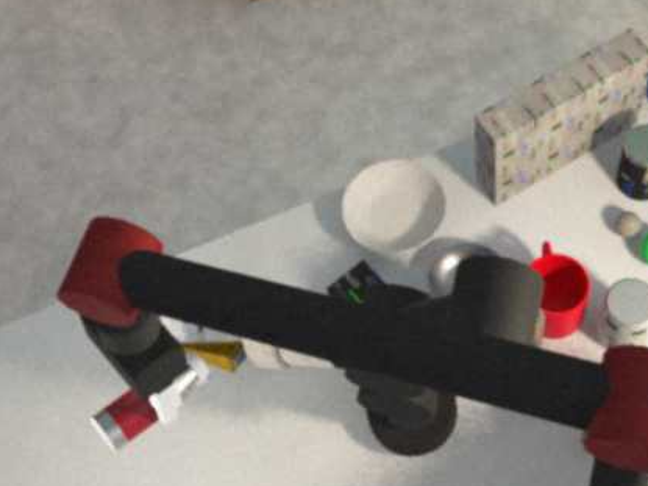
Question: How far is the can seen at (628, 313) from me, looking through this camera? A rough figure will do. Reply in plain English.
Answer: Estimated at 1.4m.

Question: From the camera's point of view, is the bottle seen at (138, 414) more than 0.5m away?
Answer: Yes

Question: What distance is the spot at (400, 444) from the camera at? A rough figure will do. Reply in plain English.
Answer: Roughly 1.4m from the viewpoint.

